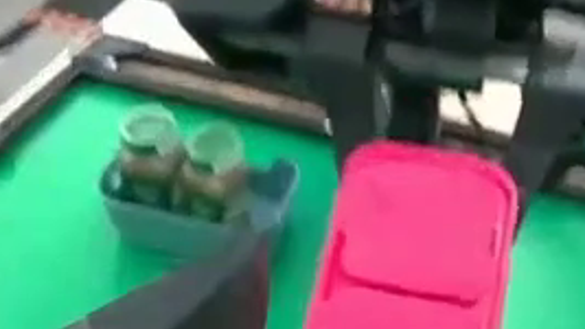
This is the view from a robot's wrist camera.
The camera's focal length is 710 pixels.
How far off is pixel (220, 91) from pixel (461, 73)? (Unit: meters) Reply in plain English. In the real scene, pixel (461, 73) and pixel (220, 91) are separated by 0.577 meters, point to point.
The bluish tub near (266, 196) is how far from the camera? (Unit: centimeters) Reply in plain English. The estimated depth of the bluish tub near (266, 196) from the camera is 65.9 centimeters.
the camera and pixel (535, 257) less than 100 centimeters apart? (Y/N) Y
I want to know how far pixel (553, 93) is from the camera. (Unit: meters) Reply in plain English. Pixel (553, 93) appears at a camera distance of 0.210 meters.
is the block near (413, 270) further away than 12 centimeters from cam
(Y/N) Y
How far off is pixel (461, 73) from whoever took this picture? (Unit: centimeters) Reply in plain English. The camera is separated from pixel (461, 73) by 23.6 centimeters.
